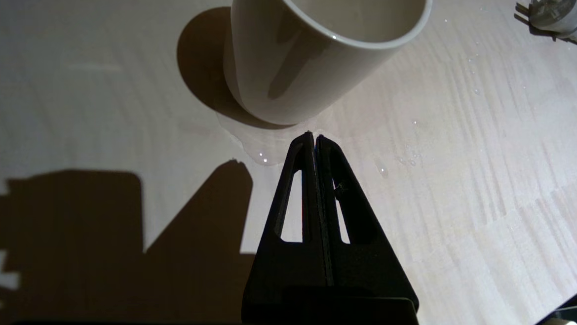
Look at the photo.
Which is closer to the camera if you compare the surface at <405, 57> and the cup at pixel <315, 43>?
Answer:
cup at pixel <315, 43>
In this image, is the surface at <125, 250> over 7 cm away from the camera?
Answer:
Yes
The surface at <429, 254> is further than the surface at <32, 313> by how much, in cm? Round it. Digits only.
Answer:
8
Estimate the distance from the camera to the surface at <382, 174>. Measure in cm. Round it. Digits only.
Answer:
23
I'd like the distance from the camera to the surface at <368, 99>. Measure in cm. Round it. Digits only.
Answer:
25
